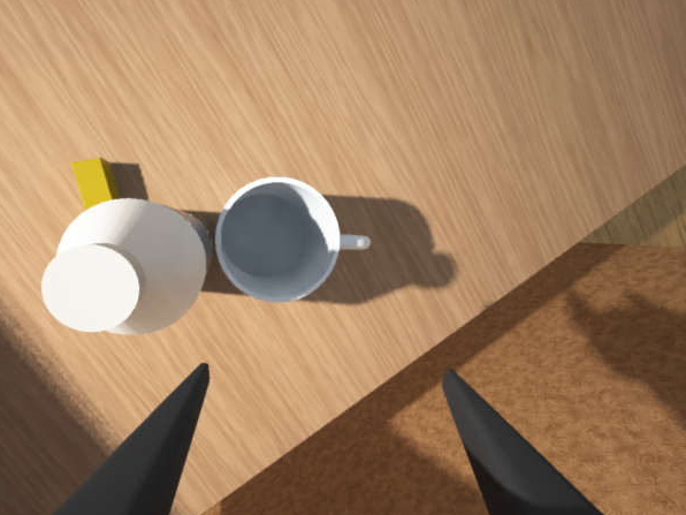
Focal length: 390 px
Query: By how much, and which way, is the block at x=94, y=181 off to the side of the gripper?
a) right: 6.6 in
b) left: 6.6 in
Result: b) left: 6.6 in
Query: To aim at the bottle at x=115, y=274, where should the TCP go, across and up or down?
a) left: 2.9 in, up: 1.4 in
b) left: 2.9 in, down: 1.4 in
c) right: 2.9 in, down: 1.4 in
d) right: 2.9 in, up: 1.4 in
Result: a) left: 2.9 in, up: 1.4 in
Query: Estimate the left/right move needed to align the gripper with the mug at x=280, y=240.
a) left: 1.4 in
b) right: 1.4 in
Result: a) left: 1.4 in
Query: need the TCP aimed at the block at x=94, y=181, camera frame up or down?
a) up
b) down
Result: a) up
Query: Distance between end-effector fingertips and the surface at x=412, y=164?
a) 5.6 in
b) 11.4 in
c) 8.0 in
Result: b) 11.4 in
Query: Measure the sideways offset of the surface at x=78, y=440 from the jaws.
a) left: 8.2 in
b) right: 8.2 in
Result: a) left: 8.2 in
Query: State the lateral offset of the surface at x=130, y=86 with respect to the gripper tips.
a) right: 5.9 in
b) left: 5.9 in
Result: b) left: 5.9 in
